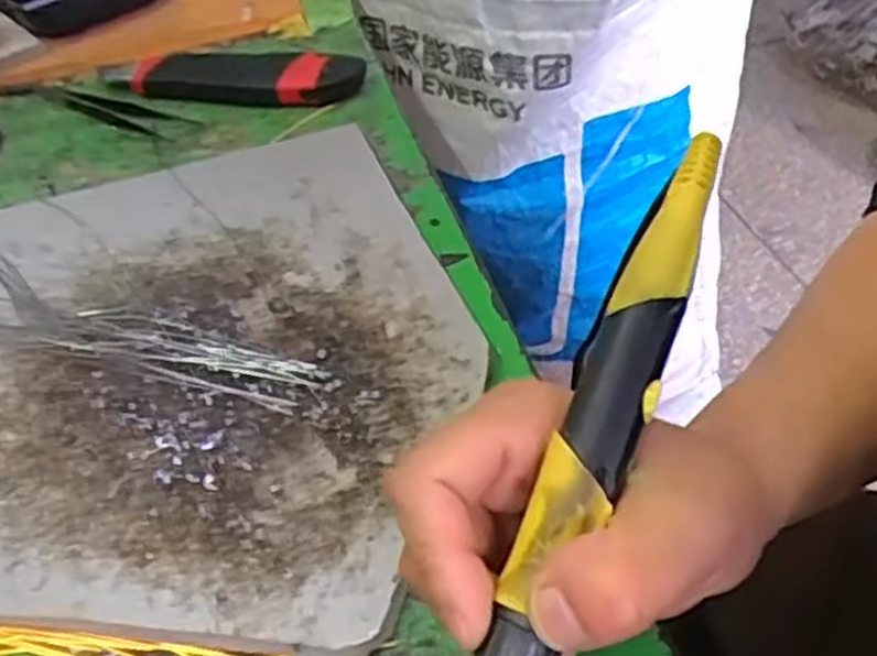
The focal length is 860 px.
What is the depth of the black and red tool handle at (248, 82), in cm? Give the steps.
Edges: (133, 78), (364, 78)
Actual span ~ 13.7 cm
Apparent span = 364 - 133 = 231 px
Distance from the camera = focal length * actual span / apparent span = 860 * 13.7 / 231 = 51.0 cm
